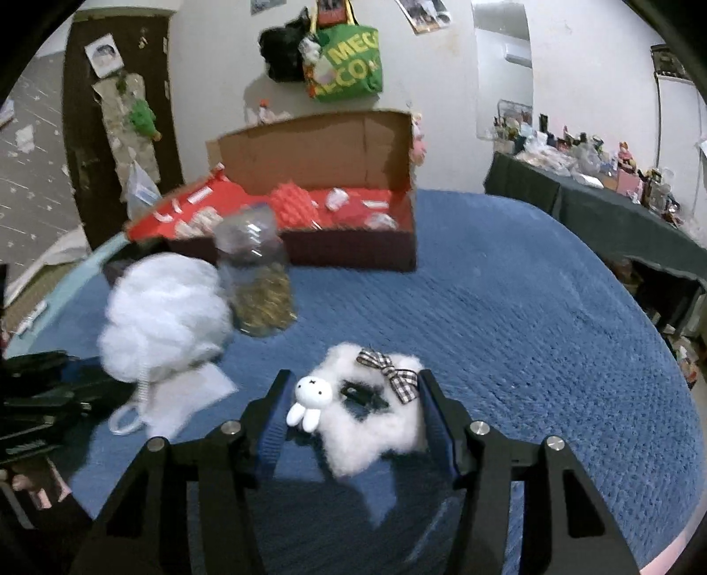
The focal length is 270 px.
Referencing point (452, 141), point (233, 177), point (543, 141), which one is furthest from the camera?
point (452, 141)

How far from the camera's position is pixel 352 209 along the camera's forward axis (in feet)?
0.863

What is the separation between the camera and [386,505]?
0.089 meters

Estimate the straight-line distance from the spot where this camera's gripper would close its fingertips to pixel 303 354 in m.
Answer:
0.045

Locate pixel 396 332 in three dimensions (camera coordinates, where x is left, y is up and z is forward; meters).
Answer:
(-0.027, -0.016, 0.169)

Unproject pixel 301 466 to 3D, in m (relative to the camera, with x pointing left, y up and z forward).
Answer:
(0.024, -0.071, 0.104)

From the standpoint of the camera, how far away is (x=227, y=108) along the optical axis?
1071mm

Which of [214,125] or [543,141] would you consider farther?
[214,125]

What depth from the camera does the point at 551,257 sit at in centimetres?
23.9

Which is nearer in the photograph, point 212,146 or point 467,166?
point 212,146

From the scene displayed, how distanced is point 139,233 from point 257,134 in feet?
0.865

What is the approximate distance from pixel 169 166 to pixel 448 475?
1.877 meters

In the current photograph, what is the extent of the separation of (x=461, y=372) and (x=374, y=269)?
0.392 feet

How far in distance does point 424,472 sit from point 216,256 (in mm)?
253

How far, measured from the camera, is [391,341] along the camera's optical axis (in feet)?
0.534

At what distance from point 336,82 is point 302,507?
127.9 cm

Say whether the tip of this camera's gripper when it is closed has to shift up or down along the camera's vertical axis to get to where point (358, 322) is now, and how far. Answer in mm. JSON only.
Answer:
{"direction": "up", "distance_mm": 26}

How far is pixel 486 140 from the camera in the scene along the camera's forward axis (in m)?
1.004

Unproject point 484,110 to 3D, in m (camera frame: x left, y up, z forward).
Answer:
(-0.608, 0.919, 0.908)

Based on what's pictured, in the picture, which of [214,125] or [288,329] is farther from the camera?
[214,125]

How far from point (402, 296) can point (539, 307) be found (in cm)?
11.2

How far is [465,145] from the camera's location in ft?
3.423

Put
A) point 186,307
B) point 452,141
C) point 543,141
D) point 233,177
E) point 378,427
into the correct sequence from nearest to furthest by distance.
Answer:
1. point 378,427
2. point 186,307
3. point 233,177
4. point 543,141
5. point 452,141

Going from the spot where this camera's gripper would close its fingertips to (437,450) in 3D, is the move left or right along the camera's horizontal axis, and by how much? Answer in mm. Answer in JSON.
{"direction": "right", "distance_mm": 25}

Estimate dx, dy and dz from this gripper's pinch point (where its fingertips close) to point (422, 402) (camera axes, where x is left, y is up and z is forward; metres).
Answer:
(-0.025, -0.001, -0.031)

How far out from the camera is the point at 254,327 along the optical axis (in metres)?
0.171

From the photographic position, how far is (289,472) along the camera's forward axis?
10.2cm
